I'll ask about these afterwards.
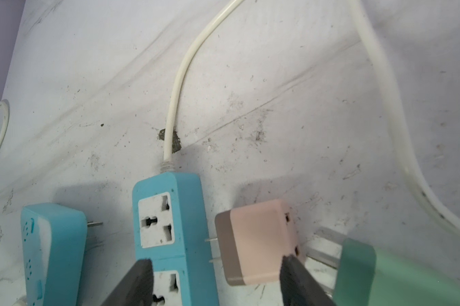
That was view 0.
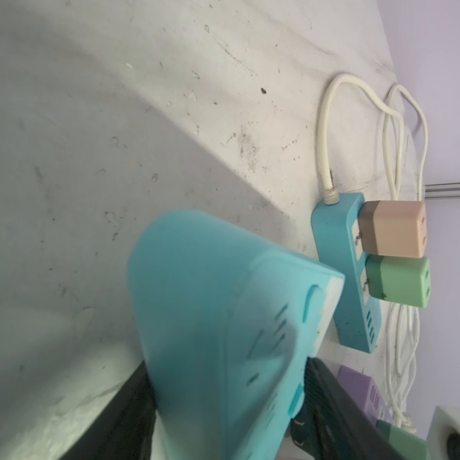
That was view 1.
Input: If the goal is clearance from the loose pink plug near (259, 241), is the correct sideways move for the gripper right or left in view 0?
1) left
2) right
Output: 1) left
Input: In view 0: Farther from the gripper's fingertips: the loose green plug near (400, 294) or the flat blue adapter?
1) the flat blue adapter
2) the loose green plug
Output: 1) the flat blue adapter
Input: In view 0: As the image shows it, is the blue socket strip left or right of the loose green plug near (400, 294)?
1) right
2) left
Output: 2) left
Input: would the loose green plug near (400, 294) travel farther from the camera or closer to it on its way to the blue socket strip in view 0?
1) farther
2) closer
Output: 1) farther
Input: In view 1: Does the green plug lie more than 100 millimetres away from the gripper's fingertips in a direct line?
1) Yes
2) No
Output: 1) Yes
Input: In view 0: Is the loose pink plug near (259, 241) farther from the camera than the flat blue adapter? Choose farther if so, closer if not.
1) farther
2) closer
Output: 2) closer
